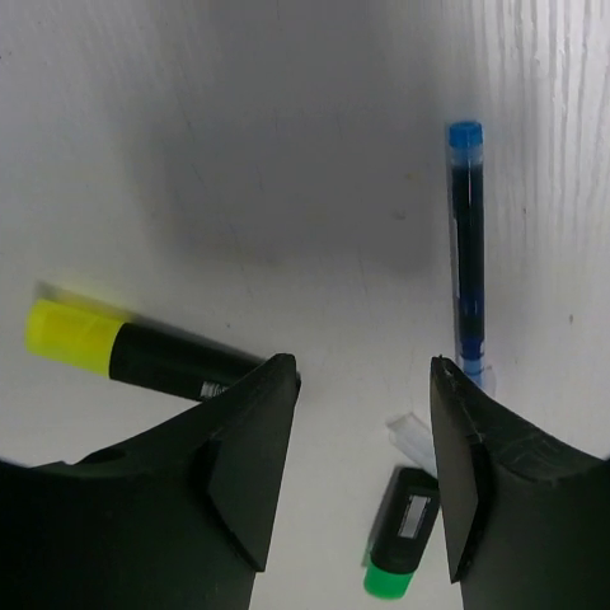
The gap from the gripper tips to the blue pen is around 74 millimeters.
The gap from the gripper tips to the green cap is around 190 millimeters.
